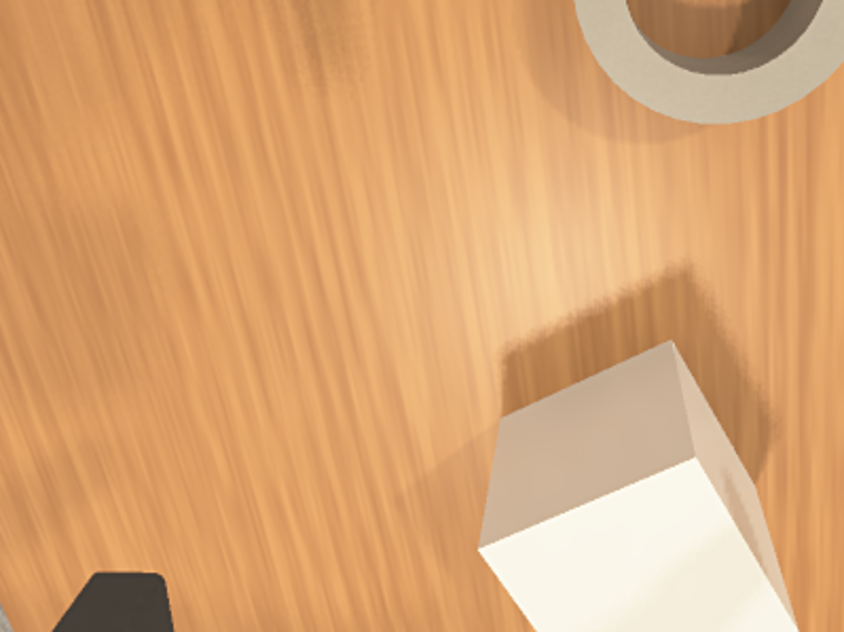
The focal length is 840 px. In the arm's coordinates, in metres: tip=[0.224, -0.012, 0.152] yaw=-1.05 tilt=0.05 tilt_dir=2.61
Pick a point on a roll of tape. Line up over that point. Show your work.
Roll of tape: at (790, 43)
Spot straight below the gripper: (623, 274)
Error right in the picture ≈ 0.025 m
Error up in the picture ≈ 0.049 m
Picture right, in the arm's axes = (cos(yaw), sin(yaw)) = (cos(-1.05), sin(-1.05)) = (0.498, -0.867)
Picture up, in the arm's axes = (-sin(yaw), cos(yaw)) = (0.867, 0.498)
Move = error right × picture right + error up × picture up = 0.025 × (0.498, -0.867) + 0.049 × (0.867, 0.498) = (0.055, 0.003) m
Goal = tip + move = (0.224, -0.012) + (0.055, 0.003) = (0.279, -0.009) m
Length of the move = √(0.055² + 0.003²) = 0.055 m
Lined up before moving (within 0.02 m)? 0.055 ≥ 0.02, so no
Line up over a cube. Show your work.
Cube: at (631, 510)
Spot straight below the gripper: (623, 274)
Error right in the picture ≈ 0.000 m
Error up in the picture ≈ -0.026 m
Picture right, in the arm's axes = (cos(yaw), sin(yaw)) = (cos(-1.05), sin(-1.05)) = (0.498, -0.867)
Picture up, in the arm's axes = (-sin(yaw), cos(yaw)) = (0.867, 0.498)
Move = error right × picture right + error up × picture up = 0.000 × (0.498, -0.867) + (-0.026) × (0.867, 0.498) = (-0.023, -0.013) m
Goal = tip + move = (0.224, -0.012) + (-0.023, -0.013) = (0.201, -0.025) m
Length of the move = √((-0.023)² + (-0.013)²) = 0.026 m
Lined up before moving (within 0.02 m)? 0.026 ≥ 0.02, so no
